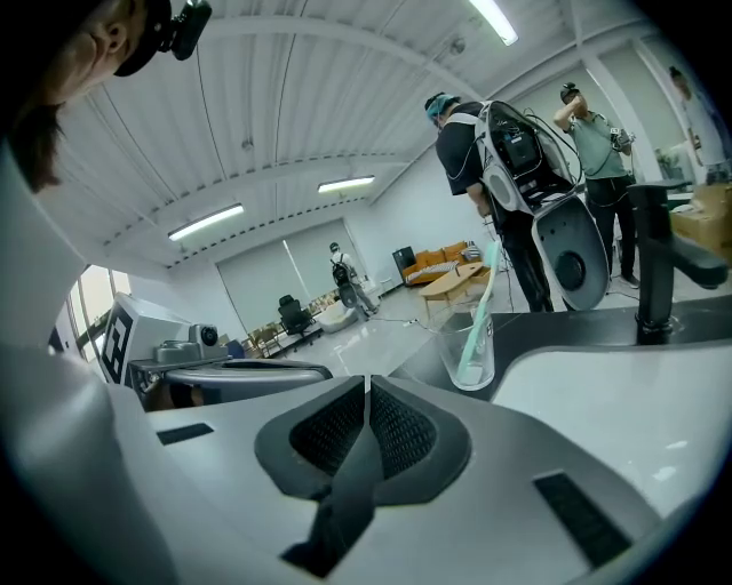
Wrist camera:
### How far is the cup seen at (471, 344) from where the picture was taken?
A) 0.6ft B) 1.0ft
A

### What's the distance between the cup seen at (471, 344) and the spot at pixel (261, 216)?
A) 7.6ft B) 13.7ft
B

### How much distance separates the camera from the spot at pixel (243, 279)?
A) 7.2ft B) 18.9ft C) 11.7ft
C

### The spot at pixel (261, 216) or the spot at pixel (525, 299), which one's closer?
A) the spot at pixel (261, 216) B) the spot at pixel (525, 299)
B

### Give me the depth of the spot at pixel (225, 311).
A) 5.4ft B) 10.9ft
B

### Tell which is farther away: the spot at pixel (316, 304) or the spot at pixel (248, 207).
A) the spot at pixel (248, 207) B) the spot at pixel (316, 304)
B

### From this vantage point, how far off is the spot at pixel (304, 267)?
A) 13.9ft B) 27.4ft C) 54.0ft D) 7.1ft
A

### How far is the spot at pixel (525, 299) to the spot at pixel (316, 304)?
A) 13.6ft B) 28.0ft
A

